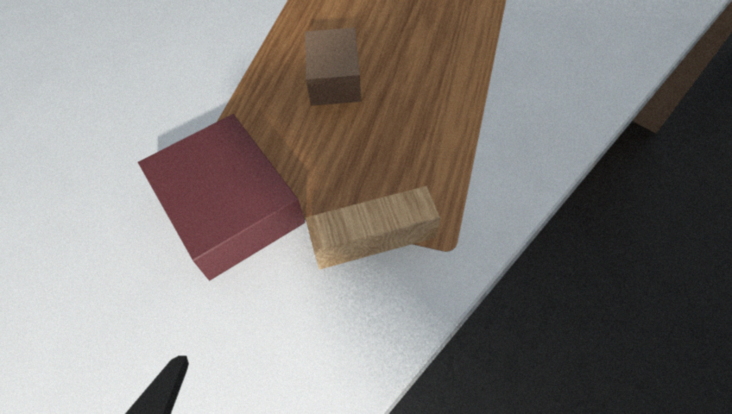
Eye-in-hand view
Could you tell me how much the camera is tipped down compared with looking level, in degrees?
58

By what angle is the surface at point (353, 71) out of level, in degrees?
1

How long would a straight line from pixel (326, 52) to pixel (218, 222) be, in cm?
18.2

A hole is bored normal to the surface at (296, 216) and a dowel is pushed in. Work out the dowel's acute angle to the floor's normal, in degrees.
90

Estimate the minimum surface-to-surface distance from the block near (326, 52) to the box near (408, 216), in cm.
12.0

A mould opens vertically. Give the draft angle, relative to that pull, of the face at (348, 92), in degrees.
0

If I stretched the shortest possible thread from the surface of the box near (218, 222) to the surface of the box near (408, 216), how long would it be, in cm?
1.2

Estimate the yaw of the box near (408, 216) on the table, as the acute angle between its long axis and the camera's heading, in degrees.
77

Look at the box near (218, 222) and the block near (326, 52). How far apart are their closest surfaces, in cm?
6.6

